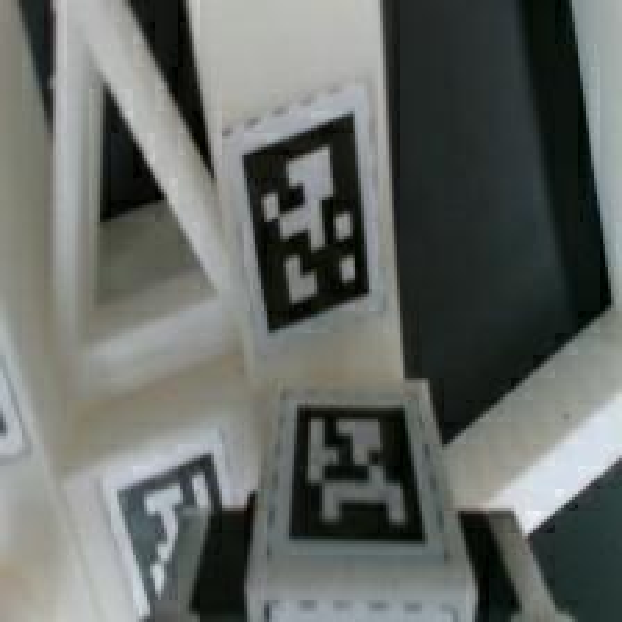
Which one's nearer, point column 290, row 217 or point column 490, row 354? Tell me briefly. Point column 290, row 217, it seems.
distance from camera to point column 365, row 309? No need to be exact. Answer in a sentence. I'd estimate 10 cm.
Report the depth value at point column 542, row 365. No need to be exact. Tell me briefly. Estimated at 21 cm.
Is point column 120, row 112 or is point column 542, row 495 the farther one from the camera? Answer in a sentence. Point column 542, row 495 lies farther out.
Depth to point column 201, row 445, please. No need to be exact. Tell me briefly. Close to 11 cm.
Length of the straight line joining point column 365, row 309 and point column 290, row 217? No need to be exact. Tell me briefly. About 2 cm, straight-line.
